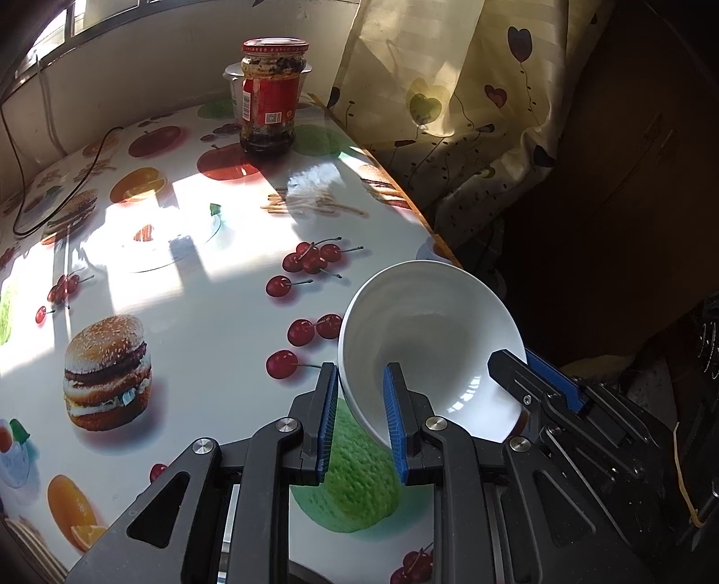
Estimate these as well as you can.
Operator: From the camera, how far is point column 511, row 355? Roughly is fine.
Robot: I'd say 135 mm.
Operator: Seen from the camera, which is farther off, the heart-patterned curtain at column 450, row 112 or the white bowl at column 432, row 324?
Robot: The heart-patterned curtain lies farther out.
Operator: If I'm looking through this camera, how far away is the fruit-and-burger printed table at column 202, row 324? Roughly is fine.
Robot: That's 165 mm.
Operator: Say how far the white bowl at column 432, row 324 is from the heart-patterned curtain at column 450, row 112. Roughly is fine.
Robot: That's roughly 364 mm.
Operator: So which is further, point column 415, row 142 or point column 249, row 431?
Robot: point column 415, row 142
Operator: I'd like the distance from the camera to point column 176, row 212. Roughly is fine.
Robot: I'd estimate 204 mm.
